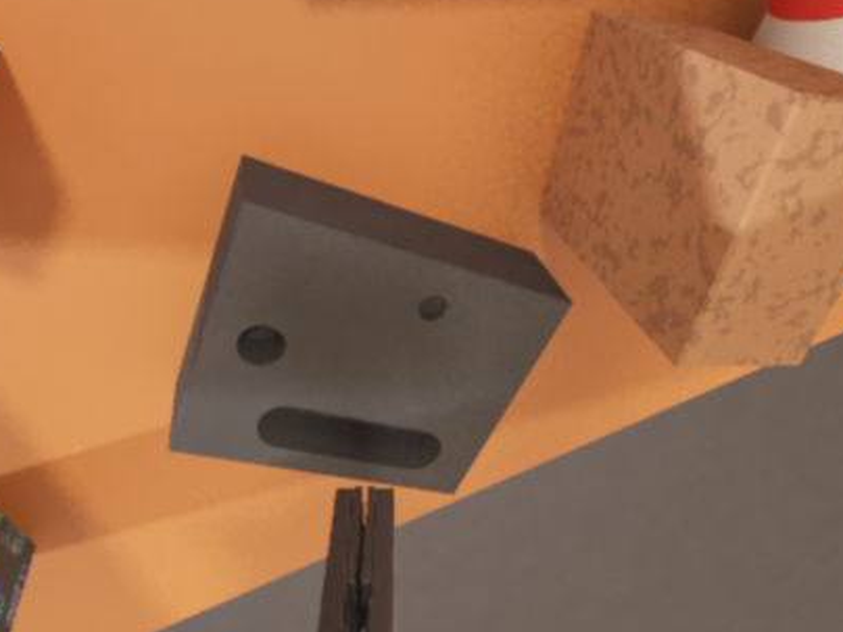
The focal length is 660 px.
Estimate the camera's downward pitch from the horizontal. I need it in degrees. Roughly 55 degrees
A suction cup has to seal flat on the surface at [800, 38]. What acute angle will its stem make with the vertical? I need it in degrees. Roughly 65 degrees
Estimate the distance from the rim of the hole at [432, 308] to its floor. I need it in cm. Roughly 0.4 cm
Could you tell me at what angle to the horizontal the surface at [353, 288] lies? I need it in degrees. Roughly 0 degrees
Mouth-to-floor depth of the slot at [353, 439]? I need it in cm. Roughly 2.0 cm
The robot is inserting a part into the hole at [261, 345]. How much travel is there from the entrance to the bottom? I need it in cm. Roughly 1.4 cm
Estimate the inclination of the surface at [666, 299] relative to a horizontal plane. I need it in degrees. Roughly 90 degrees
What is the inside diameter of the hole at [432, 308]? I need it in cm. Roughly 0.8 cm
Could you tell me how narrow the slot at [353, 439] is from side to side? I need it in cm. Roughly 1.7 cm
